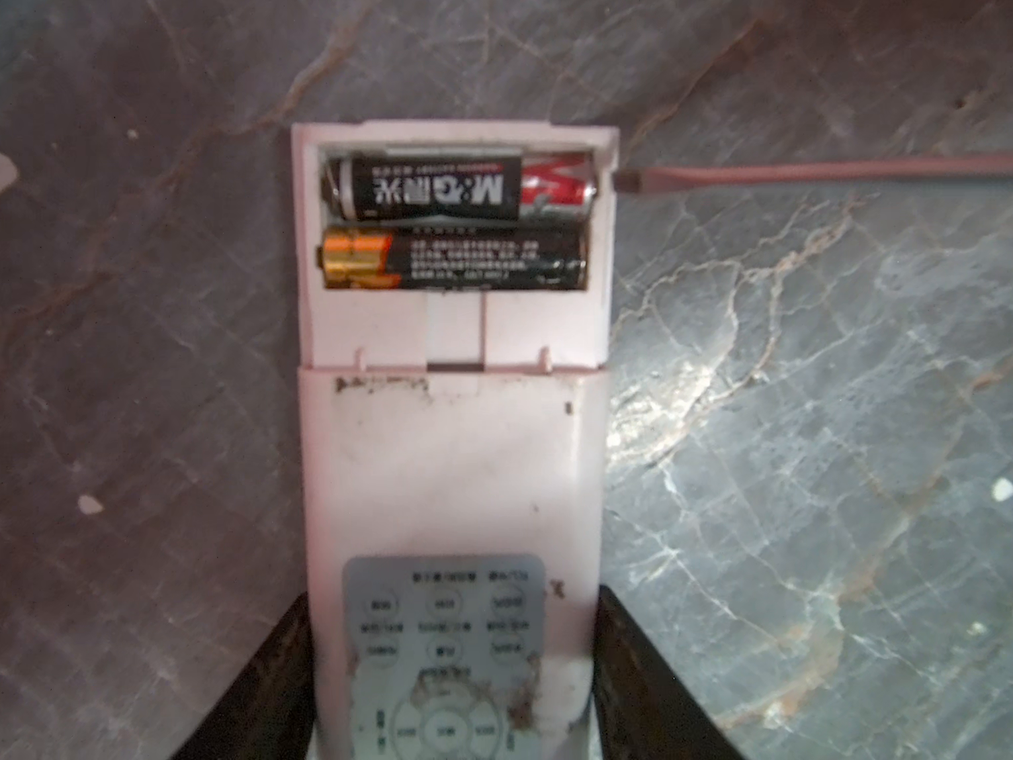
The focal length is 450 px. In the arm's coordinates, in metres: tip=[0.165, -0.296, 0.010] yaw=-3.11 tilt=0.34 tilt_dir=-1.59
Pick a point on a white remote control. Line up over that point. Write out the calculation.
White remote control: pixel (450, 461)
Going straight down, the gripper lands at: (447, 619)
Offset right in the image ≈ 0.000 m
Offset up in the image ≈ 0.037 m
Image right, in the arm's axes = (cos(yaw), sin(yaw)) = (cos(-3.11), sin(-3.11)) = (-1.000, -0.032)
Image up, in the arm's axes = (-sin(yaw), cos(yaw)) = (0.032, -1.000)
Move = offset right × image right + offset up × image up = 0.000 × (-1.000, -0.032) + 0.037 × (0.032, -1.000) = (0.001, -0.037) m
New position = tip + move = (0.165, -0.296) + (0.001, -0.037) = (0.166, -0.333) m
Length of the move = √(0.001² + (-0.037)²) = 0.037 m
Lined up to begin with (within 0.02 m)? 0.037 ≥ 0.02, so no
